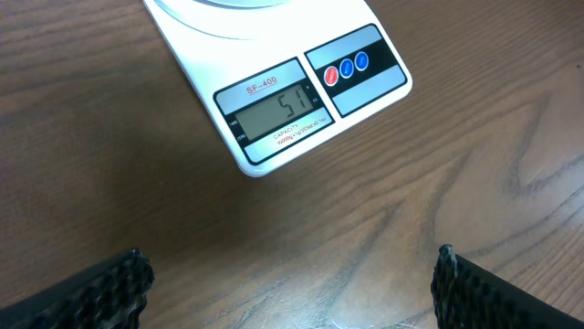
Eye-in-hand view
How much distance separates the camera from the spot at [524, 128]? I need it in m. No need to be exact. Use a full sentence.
The camera is separated from the spot at [524, 128] by 0.25 meters.
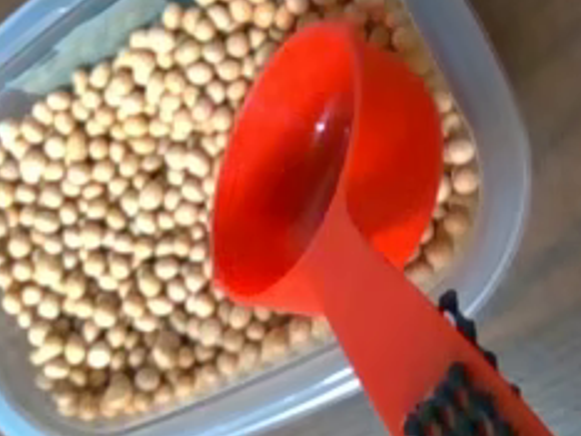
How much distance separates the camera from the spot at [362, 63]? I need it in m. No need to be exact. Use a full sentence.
The camera is separated from the spot at [362, 63] by 0.17 meters.
